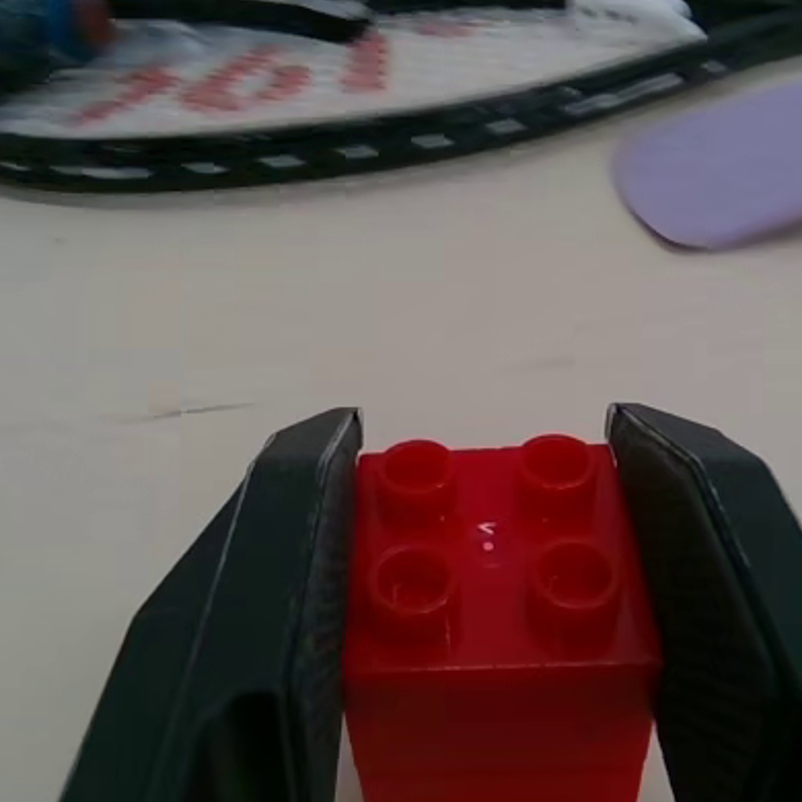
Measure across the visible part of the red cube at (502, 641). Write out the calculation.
Actual size ~ 2.9 cm
Edges: (347, 646), (657, 637)
Size in the image = sqrt((657 - 347)**2 + (646 - 637)**2) = 310 px
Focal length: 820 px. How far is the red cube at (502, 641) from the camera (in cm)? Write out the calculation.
Distance from the camera = focal length * actual size / size in the image = 820 * 2.9 / 310 = 7.7 cm
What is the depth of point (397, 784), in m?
0.087
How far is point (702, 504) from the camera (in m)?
0.069
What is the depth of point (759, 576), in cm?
6.2
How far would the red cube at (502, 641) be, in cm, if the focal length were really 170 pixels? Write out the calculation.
Distance from the camera = focal length * actual size / size in the image = 170 * 2.9 / 310 = 1.6 cm
